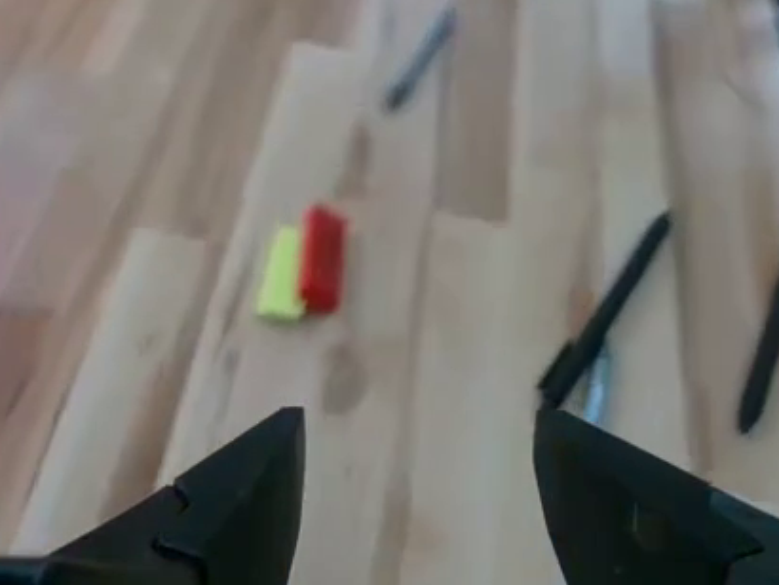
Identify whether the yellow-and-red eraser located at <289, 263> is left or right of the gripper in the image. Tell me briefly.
Left, that's it.

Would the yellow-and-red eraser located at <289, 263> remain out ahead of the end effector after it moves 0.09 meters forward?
yes

